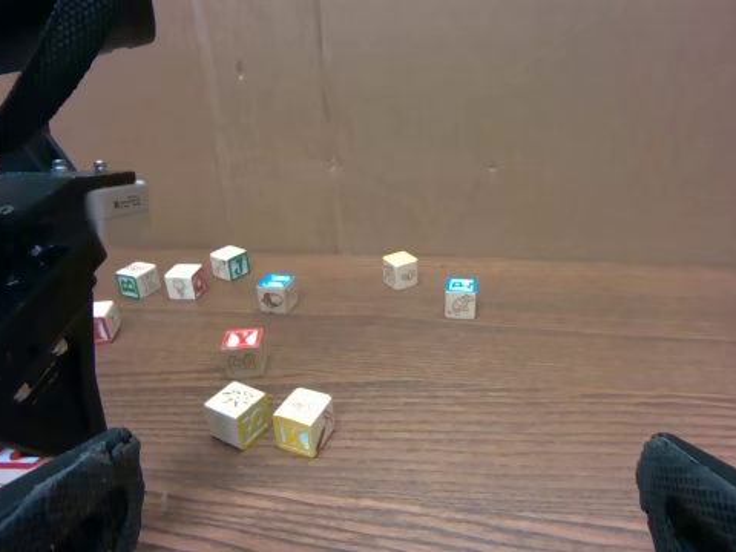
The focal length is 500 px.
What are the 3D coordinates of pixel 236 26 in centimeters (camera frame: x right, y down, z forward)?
(-14.4, -27.6, 55.8)

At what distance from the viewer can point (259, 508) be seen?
304 mm

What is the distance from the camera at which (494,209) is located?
1.946ft

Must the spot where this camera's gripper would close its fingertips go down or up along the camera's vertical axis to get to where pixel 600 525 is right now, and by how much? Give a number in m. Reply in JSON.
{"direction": "down", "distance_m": 0.108}

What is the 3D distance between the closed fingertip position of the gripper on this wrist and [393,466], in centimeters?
24.8

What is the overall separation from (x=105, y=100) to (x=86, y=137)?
0.063 meters

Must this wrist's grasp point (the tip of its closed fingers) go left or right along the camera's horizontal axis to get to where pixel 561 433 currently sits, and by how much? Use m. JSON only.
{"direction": "right", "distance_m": 0.131}

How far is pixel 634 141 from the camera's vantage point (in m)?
0.529

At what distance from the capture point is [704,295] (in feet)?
1.651

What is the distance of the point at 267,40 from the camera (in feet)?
1.831

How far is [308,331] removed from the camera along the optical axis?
48.4cm

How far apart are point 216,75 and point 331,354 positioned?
0.364m

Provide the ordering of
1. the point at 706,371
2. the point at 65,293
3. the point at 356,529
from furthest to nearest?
the point at 706,371
the point at 356,529
the point at 65,293

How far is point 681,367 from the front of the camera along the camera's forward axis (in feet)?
1.308

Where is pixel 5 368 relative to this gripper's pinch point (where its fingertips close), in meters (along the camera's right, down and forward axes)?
(-0.113, -0.007, 0.059)

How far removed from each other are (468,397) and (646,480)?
29.9 cm

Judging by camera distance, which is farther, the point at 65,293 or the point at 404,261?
the point at 404,261

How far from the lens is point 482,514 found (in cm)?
28.8

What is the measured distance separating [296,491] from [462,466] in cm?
10.7

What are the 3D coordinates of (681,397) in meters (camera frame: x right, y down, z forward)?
(0.241, 0.094, 0.364)

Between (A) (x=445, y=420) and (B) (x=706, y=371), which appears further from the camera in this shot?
(B) (x=706, y=371)

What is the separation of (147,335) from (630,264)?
0.544 m

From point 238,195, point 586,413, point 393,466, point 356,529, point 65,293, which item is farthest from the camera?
point 238,195

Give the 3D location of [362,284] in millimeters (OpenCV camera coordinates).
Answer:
(-5, 10, 572)

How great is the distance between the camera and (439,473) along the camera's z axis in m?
0.318

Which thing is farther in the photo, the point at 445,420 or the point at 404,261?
the point at 404,261

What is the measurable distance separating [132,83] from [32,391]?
541mm
